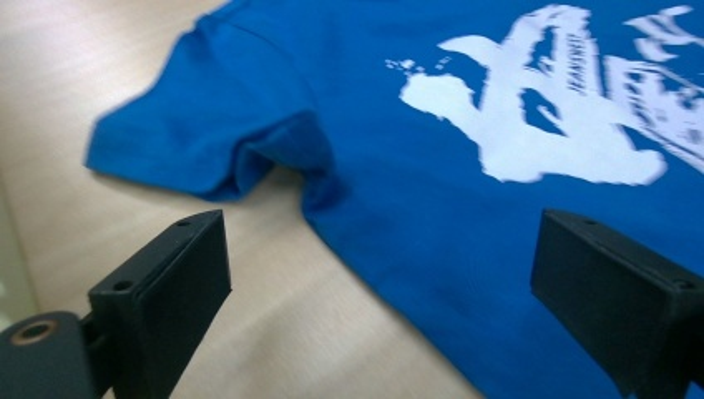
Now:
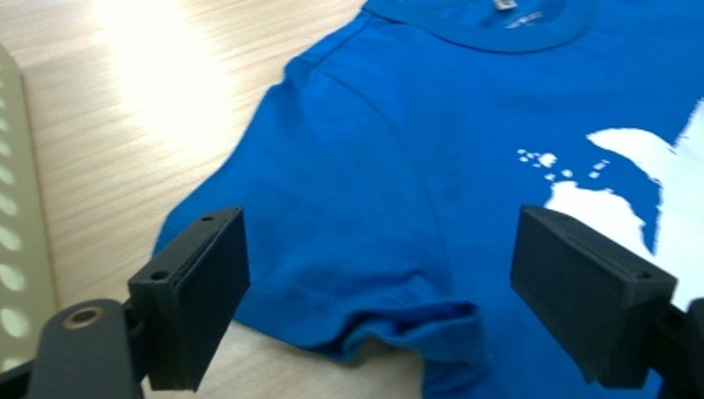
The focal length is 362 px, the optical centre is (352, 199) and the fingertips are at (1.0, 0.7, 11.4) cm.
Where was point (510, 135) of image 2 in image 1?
[378, 51]
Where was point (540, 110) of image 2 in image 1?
[402, 33]
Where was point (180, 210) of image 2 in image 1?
[109, 123]
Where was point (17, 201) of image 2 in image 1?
out of view
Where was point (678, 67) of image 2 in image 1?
out of view
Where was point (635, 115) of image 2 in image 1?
[473, 26]
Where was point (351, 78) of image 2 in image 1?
[252, 26]
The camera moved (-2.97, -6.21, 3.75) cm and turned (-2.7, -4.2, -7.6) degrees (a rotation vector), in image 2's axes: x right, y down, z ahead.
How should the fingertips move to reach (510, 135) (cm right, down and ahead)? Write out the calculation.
Match in image 1: (378, 51)
Lens distortion: small
Without the rotation = (378, 51) rotated by (2.7, 4.2, 7.6) degrees = (427, 36)
Parallax in y = 36 − 135 = -99 px
Pixels from centre = 36 − 199 = -163 px
Depth = (focal length × move down − pixels from centre × move ahead) ÷ parallax = (362 × (-6.21) − (-163) × 3.75) ÷ (-99) = (-2248.02 − (-611.25)) ÷ (-99) = -1636.77 ÷ (-99) = 16.5 cm
Right of the camera = (x − centre x) × depth ÷ focal length = (510 − 352) × 16.5 ÷ 362 = 7.2 cm
Down from the camera = (y − centre y) × depth ÷ focal length = (135 − 199) × 16.5 ÷ 362 = -2.9 cm
From the fingertips = (right, down, depth) − fingertips = (7.2, -2.9, 16.5) − (1.0, 0.7, 11.4) = (6.2, -3.6, 5.1) cm
Between the fingers? no
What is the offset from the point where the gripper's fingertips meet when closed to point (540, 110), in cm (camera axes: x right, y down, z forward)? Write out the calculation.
Match in image 1: (402, 33)
Lens distortion: small
Without the rotation = (402, 33) rotated by (2.7, 4.2, 7.6) degrees = (454, 19)
Parallax in y = 19 − 110 = -91 px
Pixels from centre = 19 − 199 = -180 px
Depth = (focal length × move down − pixels from centre × move ahead) ÷ parallax = (362 × (-6.21) − (-180) × 3.75) ÷ (-91) = (-2248.02 − (-675)) ÷ (-91) = -1573.02 ÷ (-91) = 17.3 cm
Right of the camera = (x − centre x) × depth ÷ focal length = (540 − 352) × 17.3 ÷ 362 = 9.0 cm
Down from the camera = (y − centre y) × depth ÷ focal length = (110 − 199) × 17.3 ÷ 362 = -4.3 cm
From the fingertips = (right, down, depth) − fingertips = (9.0, -4.3, 17.3) − (1.0, 0.7, 11.4) = (8.0, -5.0, 5.9) cm
Between the fingers? no
